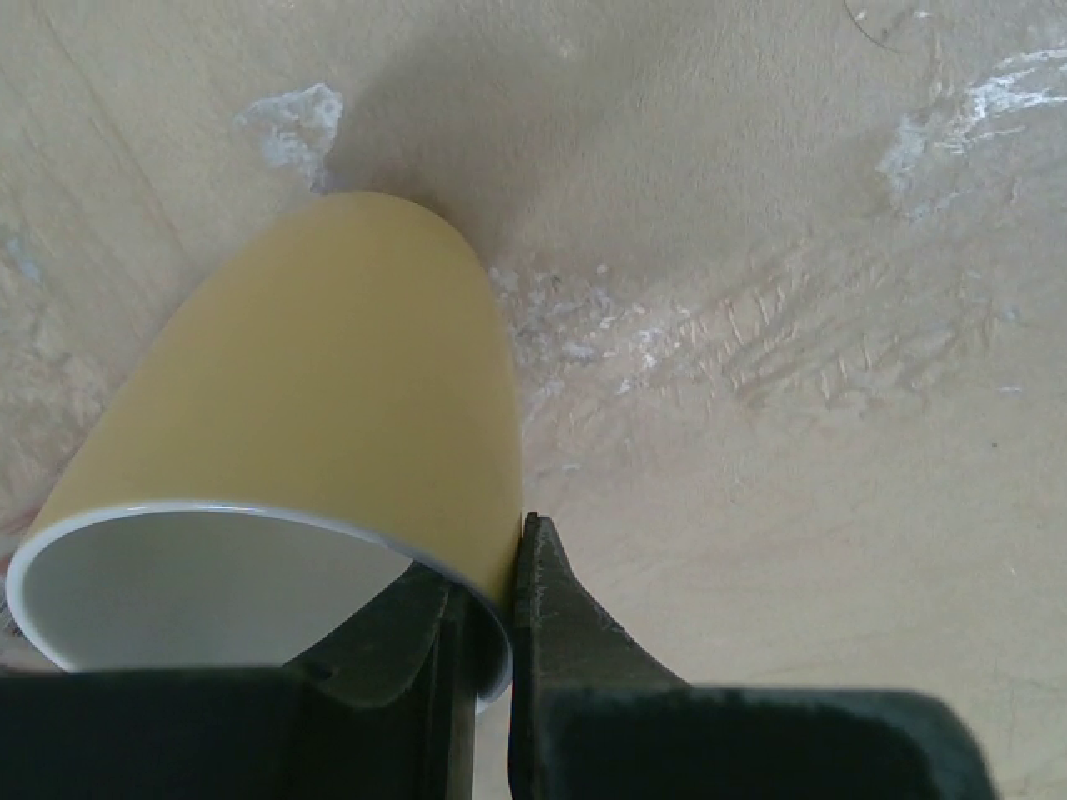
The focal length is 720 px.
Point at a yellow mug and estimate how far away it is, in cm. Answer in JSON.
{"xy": [295, 459], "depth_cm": 9.9}
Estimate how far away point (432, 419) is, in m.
0.116
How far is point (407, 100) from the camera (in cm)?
17.8
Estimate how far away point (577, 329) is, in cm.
21.1
